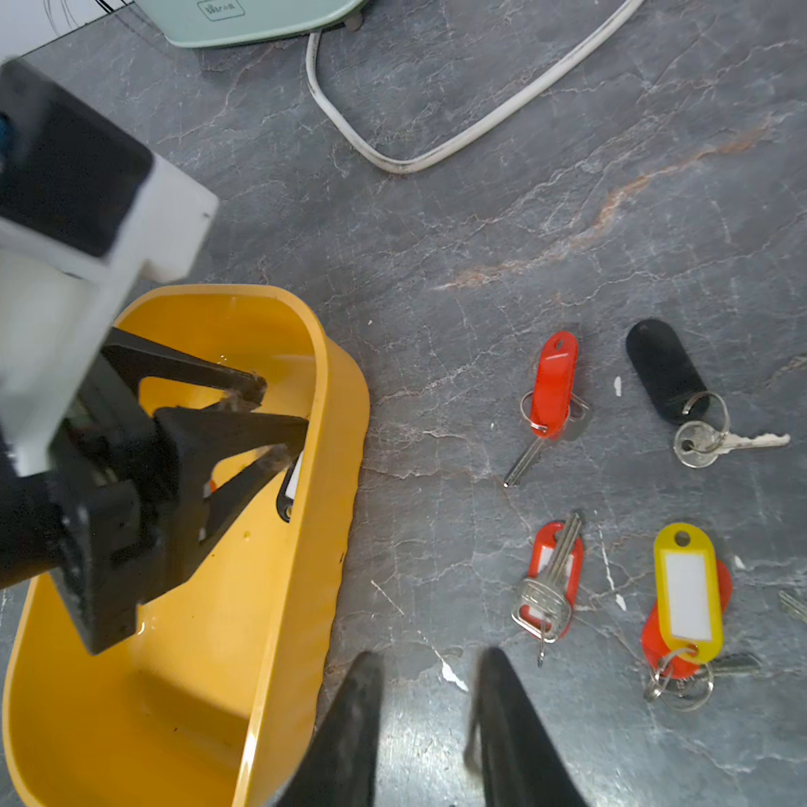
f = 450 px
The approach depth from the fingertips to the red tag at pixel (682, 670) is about 53 millimeters.
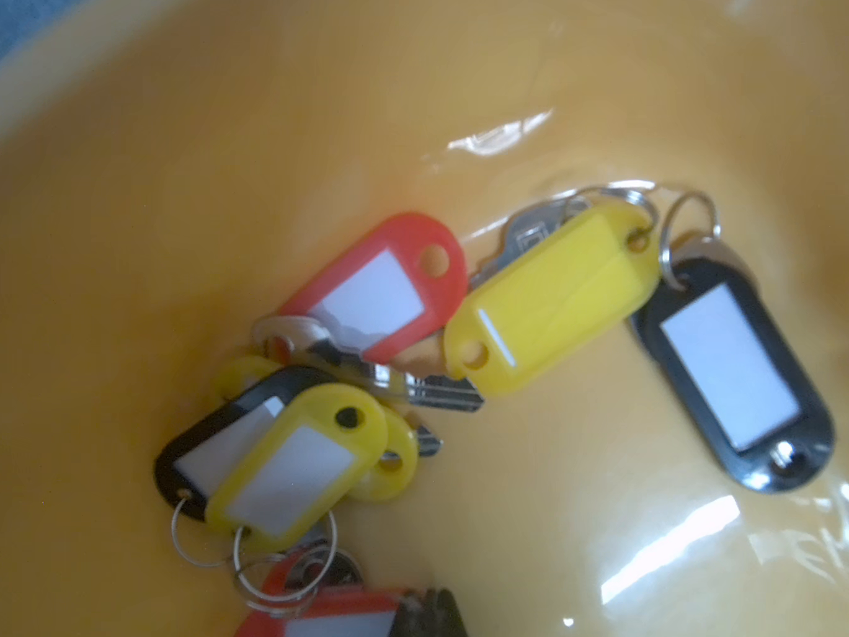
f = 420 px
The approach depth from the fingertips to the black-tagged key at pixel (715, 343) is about 13 millimeters.
